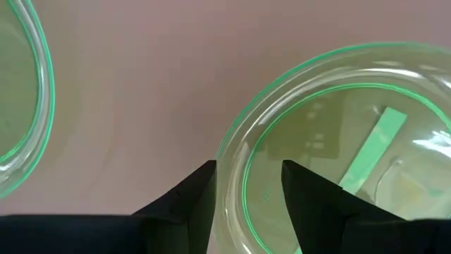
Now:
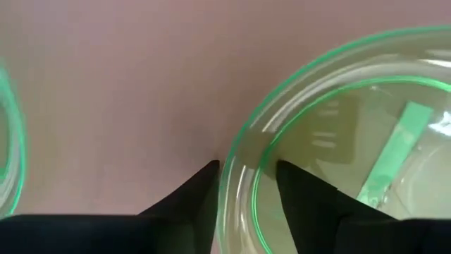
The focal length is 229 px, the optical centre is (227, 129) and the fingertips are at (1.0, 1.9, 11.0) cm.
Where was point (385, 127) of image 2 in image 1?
[365, 127]
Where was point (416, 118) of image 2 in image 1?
[392, 121]
